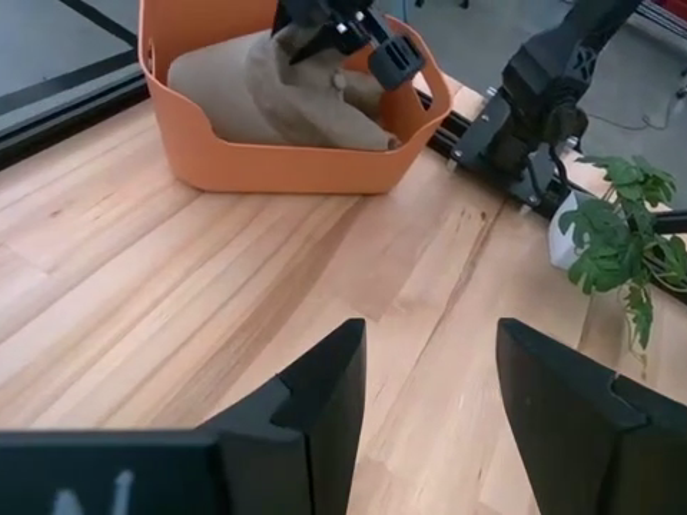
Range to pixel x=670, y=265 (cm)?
45.0 cm.
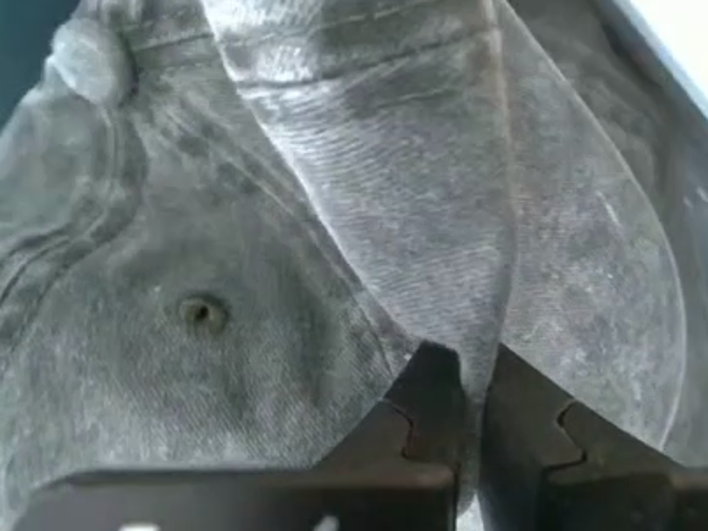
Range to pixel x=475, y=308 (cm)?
9.7 cm.
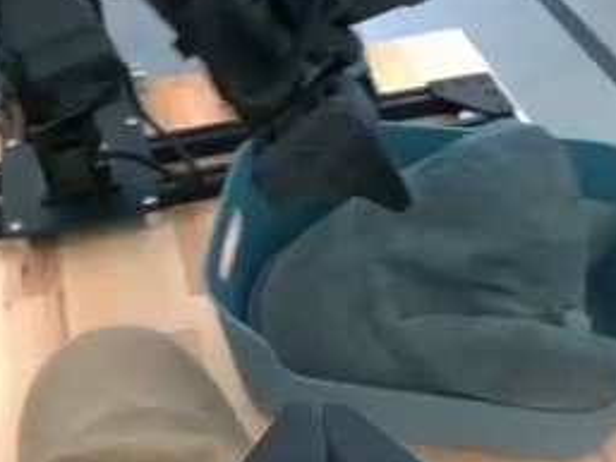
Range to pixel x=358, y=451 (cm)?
8.7 cm.
